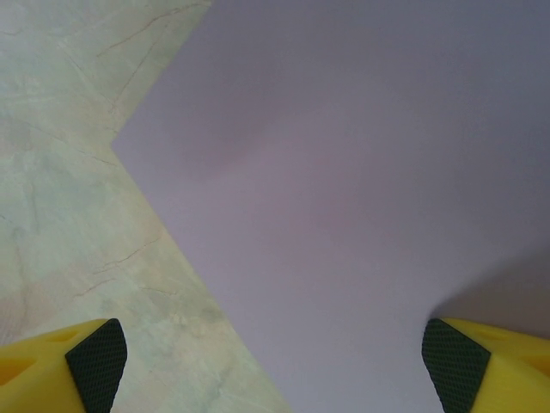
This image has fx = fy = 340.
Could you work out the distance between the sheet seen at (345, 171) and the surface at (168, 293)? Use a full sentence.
A straight line from the sheet seen at (345, 171) to the surface at (168, 293) would be 0.105 metres long.
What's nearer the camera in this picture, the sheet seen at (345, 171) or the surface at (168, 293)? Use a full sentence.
The sheet seen at (345, 171) and the surface at (168, 293) differ in depth, and the closer of them is the sheet seen at (345, 171).
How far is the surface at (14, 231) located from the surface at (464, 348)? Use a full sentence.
From the surface at (14, 231) to the surface at (464, 348) it is 0.258 metres.
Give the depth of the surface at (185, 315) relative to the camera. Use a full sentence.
Relative to the camera, the surface at (185, 315) sits at a depth of 0.153 metres.
